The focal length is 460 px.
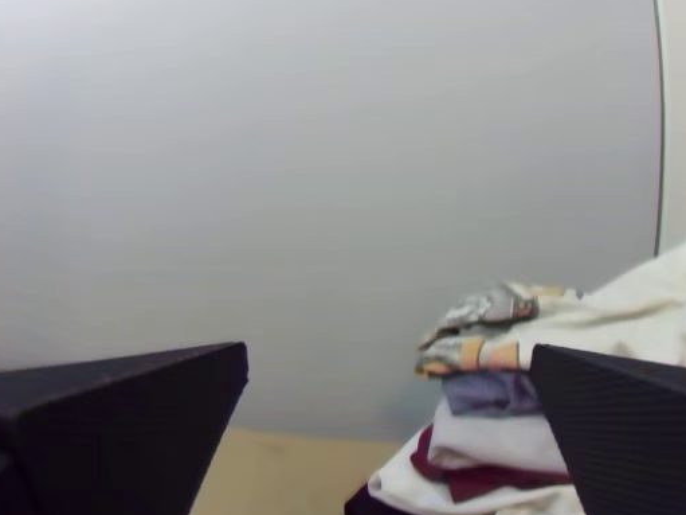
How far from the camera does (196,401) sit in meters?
0.084

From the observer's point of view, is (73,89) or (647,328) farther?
(73,89)

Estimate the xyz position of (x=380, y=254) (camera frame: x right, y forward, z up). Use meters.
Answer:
(0.051, 0.632, 0.004)

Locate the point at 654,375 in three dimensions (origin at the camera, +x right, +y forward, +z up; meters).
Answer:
(0.049, 0.059, -0.020)

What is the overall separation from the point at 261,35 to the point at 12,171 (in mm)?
444

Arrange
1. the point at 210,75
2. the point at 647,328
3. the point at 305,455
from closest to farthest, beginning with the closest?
the point at 647,328
the point at 305,455
the point at 210,75

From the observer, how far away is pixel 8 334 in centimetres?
60.1

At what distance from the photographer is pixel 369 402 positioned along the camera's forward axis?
64.4 centimetres

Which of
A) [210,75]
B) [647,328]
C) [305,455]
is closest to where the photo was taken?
[647,328]

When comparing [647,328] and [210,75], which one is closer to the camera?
[647,328]

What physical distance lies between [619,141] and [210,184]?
0.639 metres

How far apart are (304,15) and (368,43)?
0.335ft

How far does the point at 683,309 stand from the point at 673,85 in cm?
62.5

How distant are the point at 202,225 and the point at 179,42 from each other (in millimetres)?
266

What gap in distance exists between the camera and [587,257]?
654mm

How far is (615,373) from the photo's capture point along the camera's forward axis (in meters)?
0.067

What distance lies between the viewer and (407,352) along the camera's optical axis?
644 millimetres

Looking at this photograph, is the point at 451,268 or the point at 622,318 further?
the point at 451,268

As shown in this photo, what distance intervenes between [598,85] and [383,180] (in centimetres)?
39.6

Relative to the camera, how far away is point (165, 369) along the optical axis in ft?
0.246

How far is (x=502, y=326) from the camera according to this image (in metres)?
0.341

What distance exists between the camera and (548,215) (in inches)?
25.34

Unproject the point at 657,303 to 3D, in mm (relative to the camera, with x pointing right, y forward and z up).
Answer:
(230, 282, -37)
